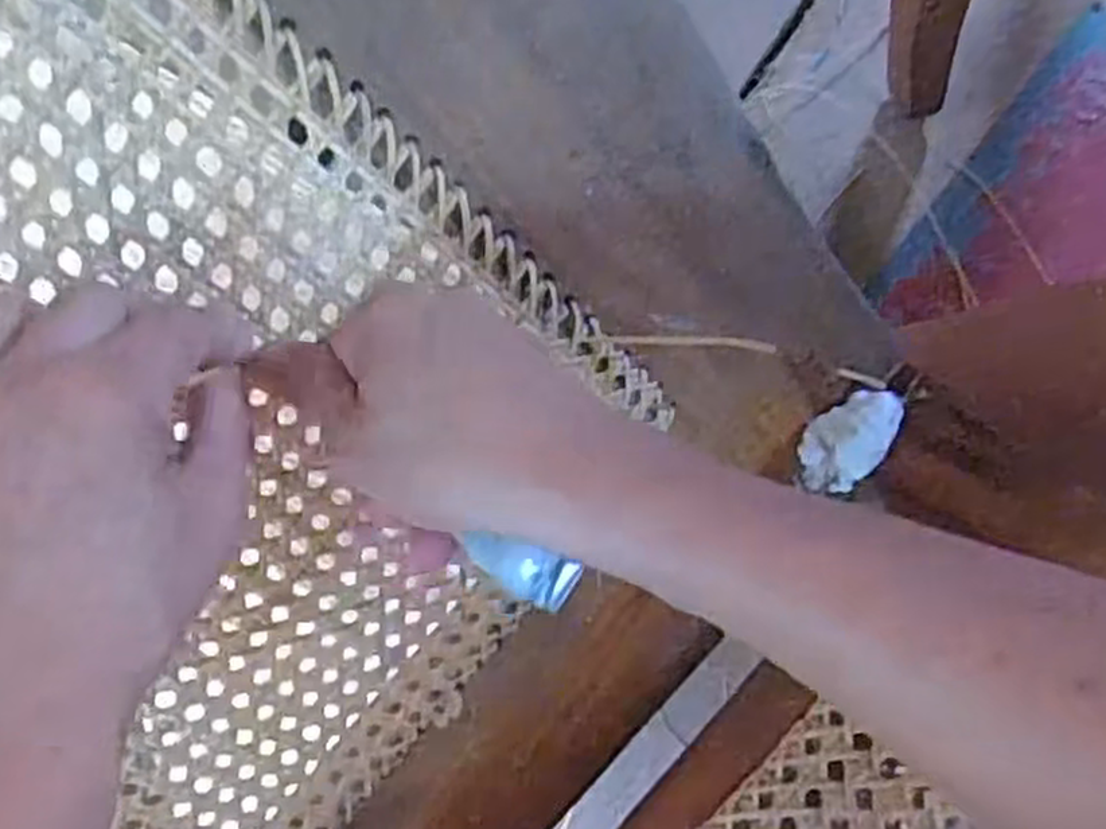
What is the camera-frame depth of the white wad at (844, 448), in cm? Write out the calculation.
Opposite edges: (800, 484), (899, 395)
True size across the line of sight ≈ 6.1 cm
Size in pixels = √((899 − 800)² + (484 − 395)²) = 133 px
Focal length ≈ 1030 px
Depth = focal length × true size / size in pixels = 1030 × 6.1 / 133 = 47.2 cm
